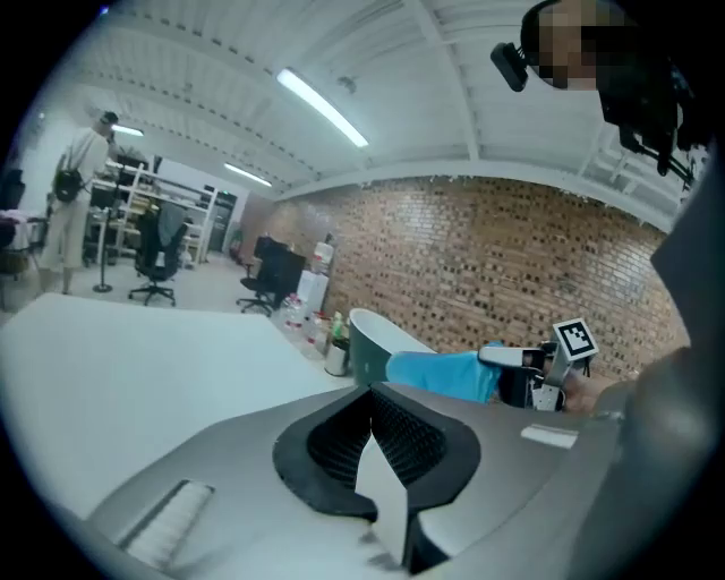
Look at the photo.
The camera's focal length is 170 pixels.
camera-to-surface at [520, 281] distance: 1.16 m.
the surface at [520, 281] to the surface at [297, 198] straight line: 4.38 m.
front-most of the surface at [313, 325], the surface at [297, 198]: The surface at [313, 325].
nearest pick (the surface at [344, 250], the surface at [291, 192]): The surface at [344, 250].
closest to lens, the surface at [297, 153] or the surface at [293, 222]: The surface at [297, 153].
